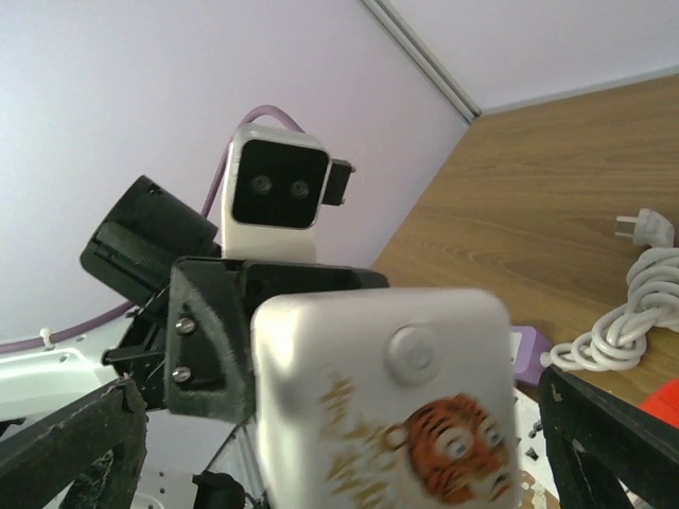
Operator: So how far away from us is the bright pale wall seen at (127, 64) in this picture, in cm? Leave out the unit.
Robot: 62.1
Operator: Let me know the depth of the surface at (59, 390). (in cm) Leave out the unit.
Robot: 30.6
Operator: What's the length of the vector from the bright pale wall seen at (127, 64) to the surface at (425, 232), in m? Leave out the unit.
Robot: 0.534
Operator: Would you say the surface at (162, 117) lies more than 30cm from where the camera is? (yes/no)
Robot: yes
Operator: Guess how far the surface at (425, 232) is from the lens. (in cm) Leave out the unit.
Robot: 70.1
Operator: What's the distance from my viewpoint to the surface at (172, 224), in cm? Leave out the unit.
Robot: 24.6
